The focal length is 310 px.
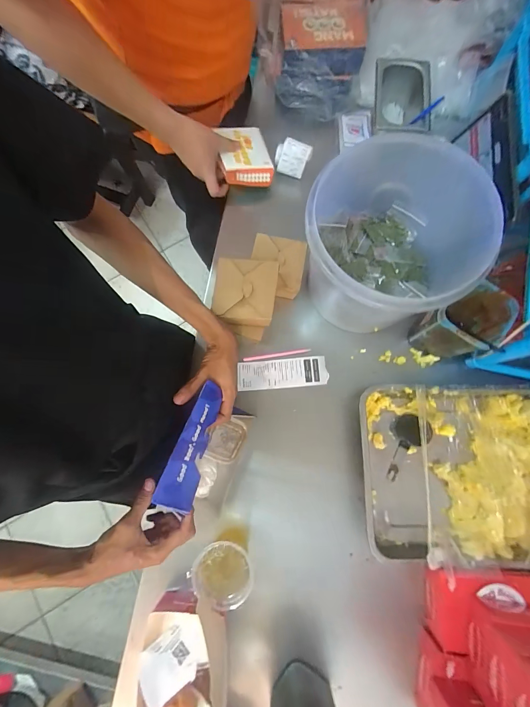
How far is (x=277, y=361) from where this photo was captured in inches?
23.60

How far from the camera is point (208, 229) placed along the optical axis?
1002 mm

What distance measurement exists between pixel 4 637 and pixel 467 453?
5.752 feet

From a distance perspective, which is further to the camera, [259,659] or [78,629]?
[78,629]

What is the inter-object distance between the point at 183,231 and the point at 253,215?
39.28 inches

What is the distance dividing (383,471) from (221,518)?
0.311 meters

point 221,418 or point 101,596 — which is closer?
point 221,418

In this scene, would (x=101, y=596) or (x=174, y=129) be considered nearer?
(x=174, y=129)

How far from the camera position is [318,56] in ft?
2.046

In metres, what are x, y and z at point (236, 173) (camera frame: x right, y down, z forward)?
(-0.058, -0.367, 0.625)

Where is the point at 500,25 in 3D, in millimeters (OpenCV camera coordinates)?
(493, -686, 640)

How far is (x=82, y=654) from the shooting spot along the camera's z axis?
3.683 ft

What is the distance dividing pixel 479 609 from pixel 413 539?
0.376 ft

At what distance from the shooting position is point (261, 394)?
0.594 meters

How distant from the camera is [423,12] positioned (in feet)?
2.377

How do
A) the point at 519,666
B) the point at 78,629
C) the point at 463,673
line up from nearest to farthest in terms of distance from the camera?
the point at 519,666, the point at 463,673, the point at 78,629

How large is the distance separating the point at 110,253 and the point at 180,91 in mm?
408

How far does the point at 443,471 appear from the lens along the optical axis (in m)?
0.546

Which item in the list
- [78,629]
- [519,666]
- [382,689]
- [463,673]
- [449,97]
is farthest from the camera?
[78,629]

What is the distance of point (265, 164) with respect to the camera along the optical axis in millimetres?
633

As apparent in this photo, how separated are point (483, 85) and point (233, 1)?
1.686ft

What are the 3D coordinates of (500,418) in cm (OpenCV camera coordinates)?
(42.5, 11.6, 55.1)

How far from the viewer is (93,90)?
1.606 ft
